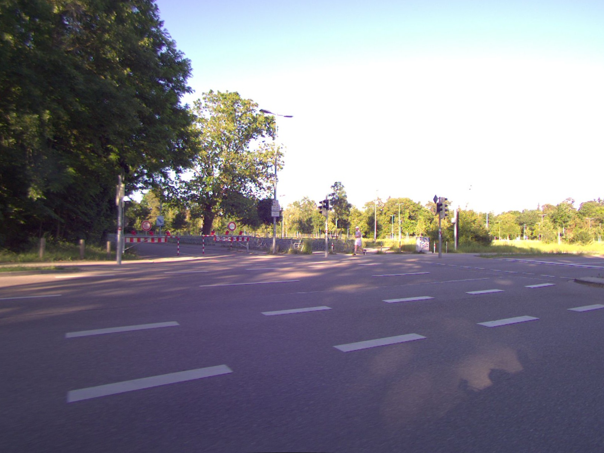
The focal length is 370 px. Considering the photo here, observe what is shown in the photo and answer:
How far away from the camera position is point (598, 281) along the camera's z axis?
1159 centimetres

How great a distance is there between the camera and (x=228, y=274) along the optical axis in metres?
11.2

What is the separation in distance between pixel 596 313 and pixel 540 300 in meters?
1.23

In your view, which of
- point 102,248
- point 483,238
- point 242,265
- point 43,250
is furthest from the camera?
point 483,238

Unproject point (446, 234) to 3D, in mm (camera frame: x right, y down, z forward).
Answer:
(14079, 727, 36784)

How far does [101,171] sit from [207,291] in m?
12.8

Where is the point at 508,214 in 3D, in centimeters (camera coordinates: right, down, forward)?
(4232, -235, 7751)

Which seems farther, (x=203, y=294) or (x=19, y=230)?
(x=19, y=230)

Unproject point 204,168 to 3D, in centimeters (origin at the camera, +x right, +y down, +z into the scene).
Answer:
(-1807, -1019, 6820)

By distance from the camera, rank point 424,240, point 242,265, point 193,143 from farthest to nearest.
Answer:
point 424,240 → point 193,143 → point 242,265

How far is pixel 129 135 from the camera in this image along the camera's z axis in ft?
63.6

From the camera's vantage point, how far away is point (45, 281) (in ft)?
29.4

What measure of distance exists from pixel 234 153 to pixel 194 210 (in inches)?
435

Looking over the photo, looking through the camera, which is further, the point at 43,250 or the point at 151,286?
the point at 43,250

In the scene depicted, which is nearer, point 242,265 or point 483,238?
point 242,265

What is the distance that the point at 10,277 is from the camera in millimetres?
9313

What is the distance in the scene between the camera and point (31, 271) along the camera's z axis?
10.3 meters

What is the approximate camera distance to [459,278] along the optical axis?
12027mm

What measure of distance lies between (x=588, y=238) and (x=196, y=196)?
6115 centimetres

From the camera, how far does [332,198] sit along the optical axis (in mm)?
37246

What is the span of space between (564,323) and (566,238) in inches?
2177

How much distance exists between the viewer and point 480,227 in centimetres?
3787

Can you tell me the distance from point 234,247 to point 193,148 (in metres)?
7.62
